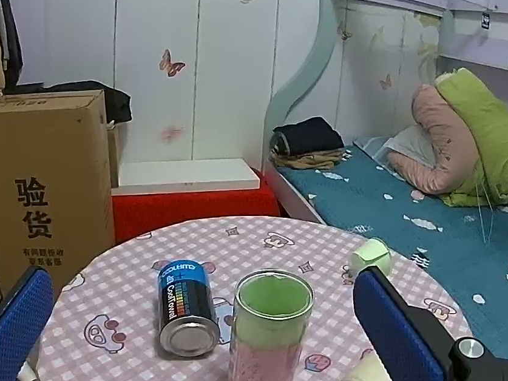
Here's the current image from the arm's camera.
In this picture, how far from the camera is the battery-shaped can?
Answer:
Roughly 0.379 m.
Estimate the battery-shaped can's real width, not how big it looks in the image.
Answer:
Roughly 0.063 m.
